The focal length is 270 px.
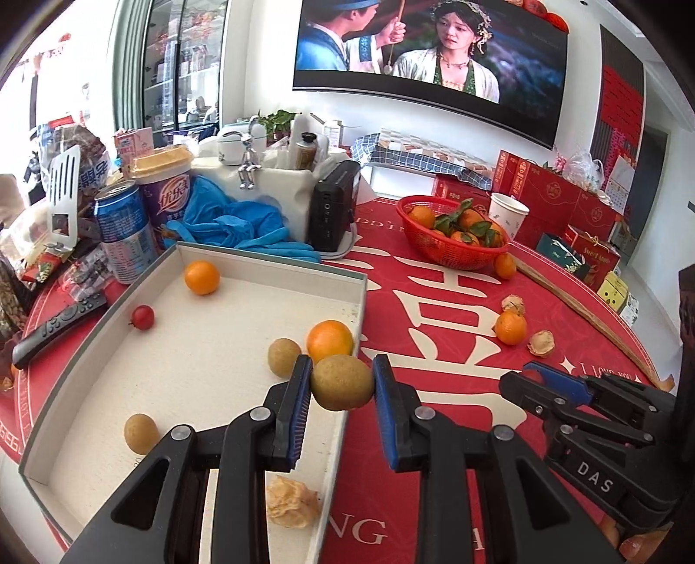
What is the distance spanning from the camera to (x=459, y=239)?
11.48 inches

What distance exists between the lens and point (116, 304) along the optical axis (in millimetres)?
171

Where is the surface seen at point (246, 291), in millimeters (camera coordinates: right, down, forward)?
(-91, -5, 249)

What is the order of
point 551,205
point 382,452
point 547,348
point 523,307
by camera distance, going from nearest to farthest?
point 382,452
point 547,348
point 523,307
point 551,205

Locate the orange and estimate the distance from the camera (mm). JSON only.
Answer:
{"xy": [329, 339], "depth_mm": 180}

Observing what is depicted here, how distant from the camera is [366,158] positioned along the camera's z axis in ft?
4.516

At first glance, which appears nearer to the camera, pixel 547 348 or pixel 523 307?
pixel 547 348

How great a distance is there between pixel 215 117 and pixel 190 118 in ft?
0.974

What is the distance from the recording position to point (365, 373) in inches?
4.24

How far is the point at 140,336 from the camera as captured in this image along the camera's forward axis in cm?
18.8

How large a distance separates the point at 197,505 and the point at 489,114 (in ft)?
6.585

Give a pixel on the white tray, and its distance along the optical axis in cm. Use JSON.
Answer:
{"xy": [277, 267], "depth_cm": 24.2}

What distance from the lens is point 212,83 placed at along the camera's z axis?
1294 millimetres

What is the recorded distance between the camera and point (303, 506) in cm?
10.0

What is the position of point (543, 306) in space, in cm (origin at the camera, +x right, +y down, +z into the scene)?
(27.7, 1.4, 28.8)

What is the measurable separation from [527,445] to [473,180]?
165.4 cm

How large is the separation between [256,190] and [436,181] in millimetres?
1367

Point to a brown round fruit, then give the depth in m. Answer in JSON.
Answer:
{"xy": [342, 383], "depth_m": 0.103}

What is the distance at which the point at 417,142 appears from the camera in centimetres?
143.6

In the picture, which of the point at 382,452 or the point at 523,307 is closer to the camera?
the point at 382,452
